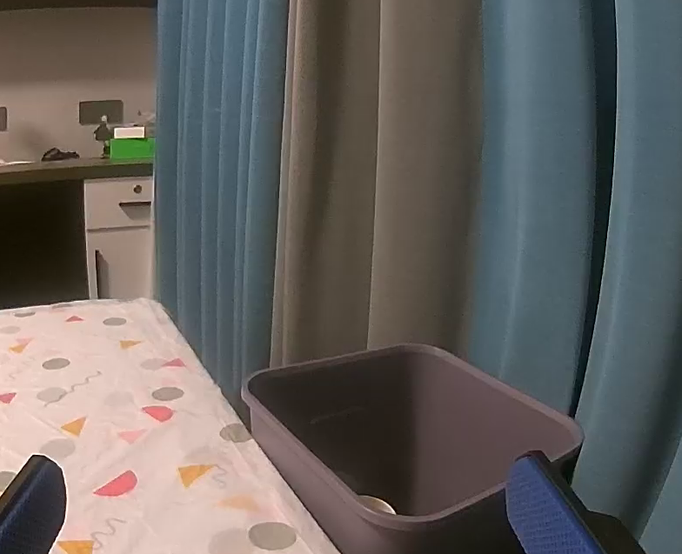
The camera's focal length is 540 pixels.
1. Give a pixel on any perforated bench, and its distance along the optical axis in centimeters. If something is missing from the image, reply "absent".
absent
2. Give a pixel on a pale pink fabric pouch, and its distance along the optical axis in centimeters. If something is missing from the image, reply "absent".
absent
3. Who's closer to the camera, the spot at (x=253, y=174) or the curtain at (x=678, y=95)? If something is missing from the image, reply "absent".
curtain at (x=678, y=95)
